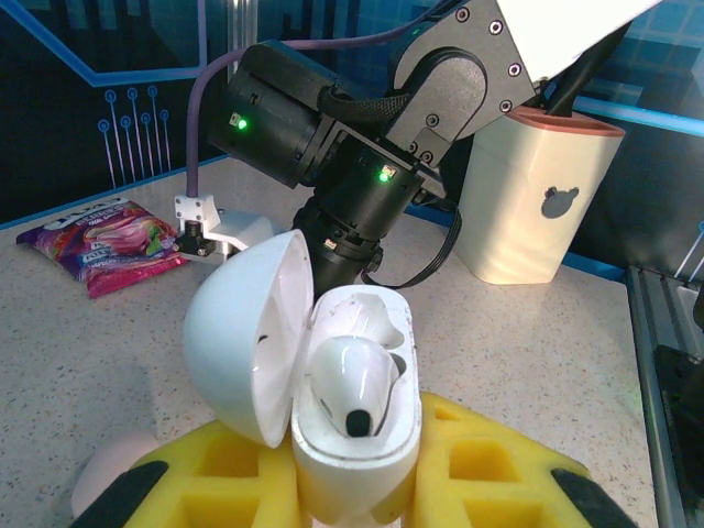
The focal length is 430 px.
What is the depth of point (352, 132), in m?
0.244
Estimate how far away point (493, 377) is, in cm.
40.0
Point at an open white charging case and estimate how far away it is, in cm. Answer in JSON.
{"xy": [243, 342], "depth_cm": 5.6}
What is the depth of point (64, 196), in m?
0.601
